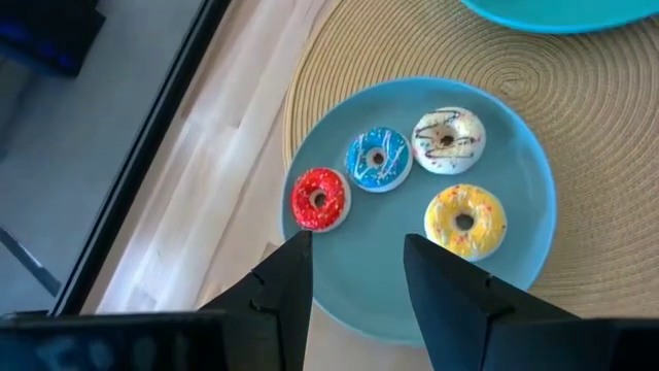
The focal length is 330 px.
Is pixel [238, 51] nearer to the camera than pixel [409, 307], or the other way round? Answer in a sentence.
That would be pixel [409, 307].
Of pixel [138, 268] and pixel [353, 303], which one is farther from the camera? Answer in a sentence.
Pixel [138, 268] is the farther one.
Which is nearer to us in this shot, pixel [252, 94] or pixel [544, 134]? Answer in a sentence.
That would be pixel [544, 134].
